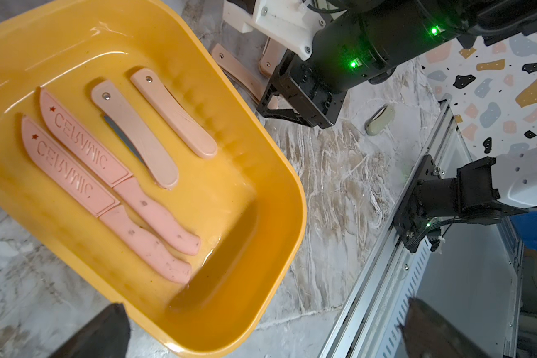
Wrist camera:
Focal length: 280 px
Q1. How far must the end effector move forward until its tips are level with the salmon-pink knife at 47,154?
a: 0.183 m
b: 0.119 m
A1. b

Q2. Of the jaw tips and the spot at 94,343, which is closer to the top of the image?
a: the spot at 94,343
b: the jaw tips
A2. b

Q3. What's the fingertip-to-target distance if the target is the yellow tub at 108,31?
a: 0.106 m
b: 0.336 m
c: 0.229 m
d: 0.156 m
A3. c

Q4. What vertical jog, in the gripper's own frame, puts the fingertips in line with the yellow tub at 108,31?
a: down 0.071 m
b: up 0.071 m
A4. b

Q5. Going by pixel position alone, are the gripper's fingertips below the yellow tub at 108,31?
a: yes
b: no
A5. a

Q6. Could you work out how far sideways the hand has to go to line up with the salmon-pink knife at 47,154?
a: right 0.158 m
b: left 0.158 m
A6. b

